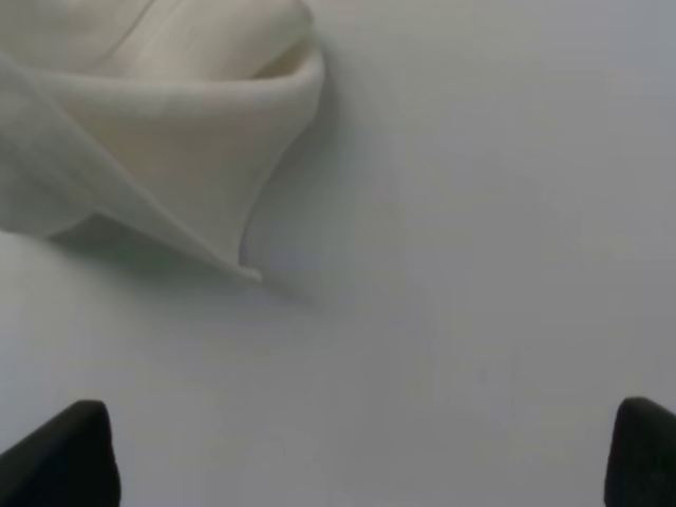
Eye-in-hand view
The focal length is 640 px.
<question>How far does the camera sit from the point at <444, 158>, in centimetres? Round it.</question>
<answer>35 centimetres.</answer>
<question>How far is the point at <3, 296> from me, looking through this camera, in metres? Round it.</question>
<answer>0.32 metres.</answer>
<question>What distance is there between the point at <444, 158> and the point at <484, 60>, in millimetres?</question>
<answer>58 millimetres.</answer>
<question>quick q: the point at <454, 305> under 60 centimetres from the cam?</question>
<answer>Yep.</answer>
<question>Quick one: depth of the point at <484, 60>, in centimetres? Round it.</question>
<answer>35 centimetres.</answer>
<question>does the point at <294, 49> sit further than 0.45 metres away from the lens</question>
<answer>Nope.</answer>
